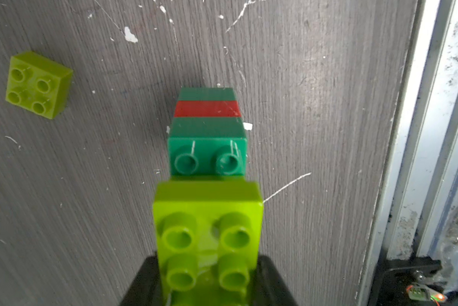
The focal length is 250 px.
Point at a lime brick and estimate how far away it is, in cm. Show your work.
Pixel: (40, 79)
Edge pixels: (27, 109), (47, 59)
Size in pixels = sqrt((47 - 27)**2 + (109 - 59)**2) = 54 px
Real size ~ 3.5 cm
Depth = focal length * real size / size in pixels = 250 * 3.5 / 54 = 16.2 cm
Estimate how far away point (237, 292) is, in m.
0.08
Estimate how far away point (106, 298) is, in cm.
29.1
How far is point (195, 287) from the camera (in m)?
0.08
